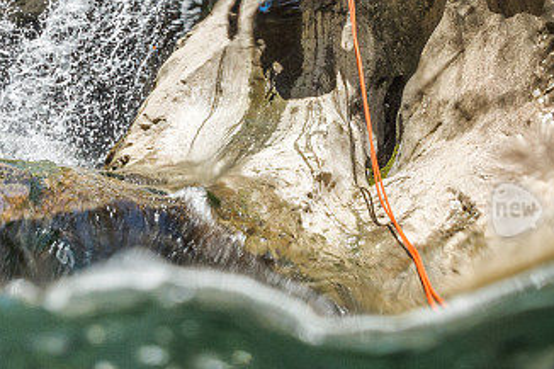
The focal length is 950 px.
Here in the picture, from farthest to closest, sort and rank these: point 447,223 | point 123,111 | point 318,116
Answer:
point 123,111
point 318,116
point 447,223

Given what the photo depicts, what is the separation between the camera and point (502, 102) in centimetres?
655

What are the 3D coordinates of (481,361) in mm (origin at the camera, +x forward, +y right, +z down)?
(3671, 771, 672)

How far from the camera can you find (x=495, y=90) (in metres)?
6.64

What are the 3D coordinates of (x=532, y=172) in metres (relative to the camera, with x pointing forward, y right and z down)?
(5.89, 1.53, -0.07)

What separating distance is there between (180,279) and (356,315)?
1.57 metres

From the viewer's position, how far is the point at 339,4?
7.44 m

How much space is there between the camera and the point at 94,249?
4982mm

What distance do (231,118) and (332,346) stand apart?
3.76 metres

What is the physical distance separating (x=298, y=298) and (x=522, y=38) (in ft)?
9.32

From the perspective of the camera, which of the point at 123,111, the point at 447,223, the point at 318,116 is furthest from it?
the point at 123,111

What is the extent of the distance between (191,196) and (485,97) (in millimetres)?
2275

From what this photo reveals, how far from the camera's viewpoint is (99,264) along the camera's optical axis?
16.2 ft

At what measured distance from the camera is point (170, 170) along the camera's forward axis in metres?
6.54

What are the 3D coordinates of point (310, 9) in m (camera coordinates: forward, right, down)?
(7.46, 0.25, -1.36)

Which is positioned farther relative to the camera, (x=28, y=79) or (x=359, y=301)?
(x=28, y=79)

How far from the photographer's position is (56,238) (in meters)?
4.91

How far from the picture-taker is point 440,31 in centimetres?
723

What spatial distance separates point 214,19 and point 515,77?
9.16ft

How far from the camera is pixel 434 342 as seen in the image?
363 centimetres

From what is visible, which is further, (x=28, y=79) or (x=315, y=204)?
(x=28, y=79)

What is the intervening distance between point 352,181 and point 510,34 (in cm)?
150
